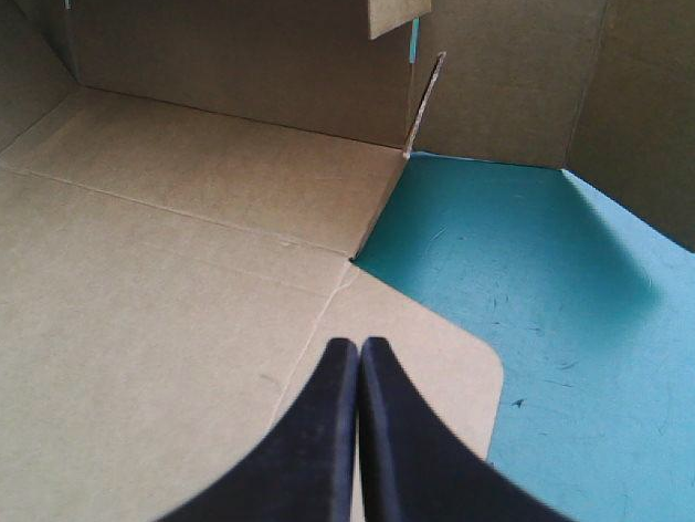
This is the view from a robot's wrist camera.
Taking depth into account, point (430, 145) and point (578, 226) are 4.3 inches apart.
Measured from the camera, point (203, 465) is 10.1 inches away.
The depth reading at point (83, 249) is 13.2 inches.
